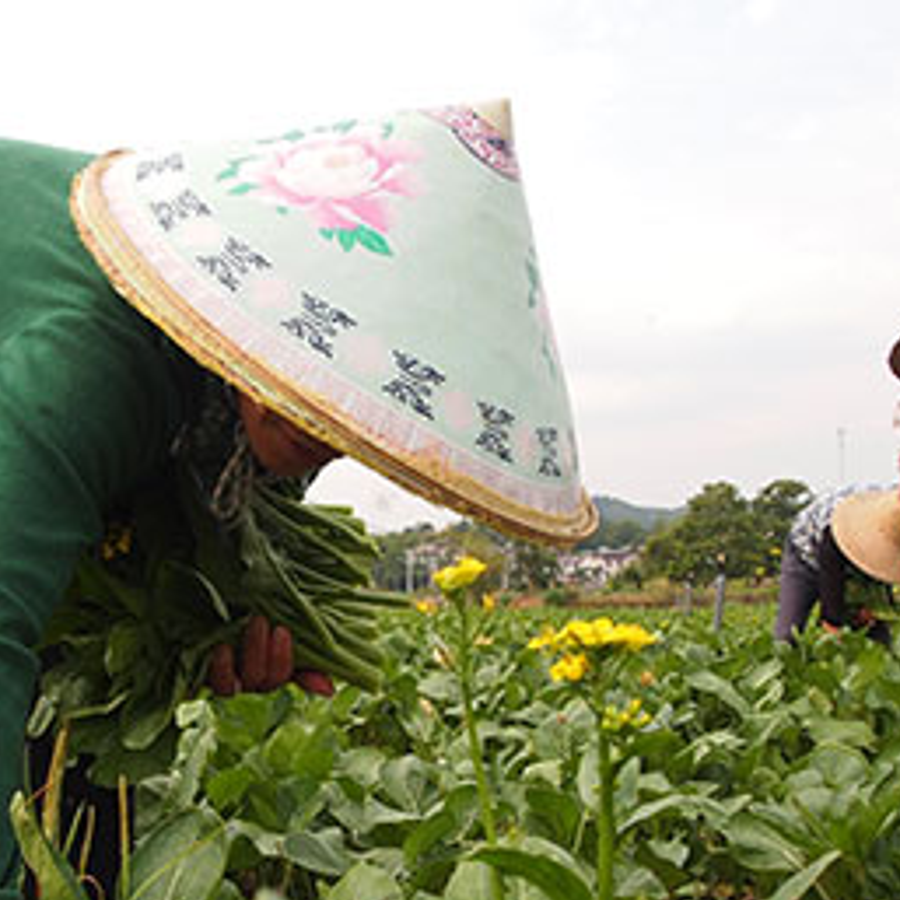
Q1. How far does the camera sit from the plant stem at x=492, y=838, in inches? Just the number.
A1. 32.3

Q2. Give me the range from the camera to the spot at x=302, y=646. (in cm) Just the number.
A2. 157.6

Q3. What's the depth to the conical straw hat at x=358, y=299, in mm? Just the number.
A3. 1039

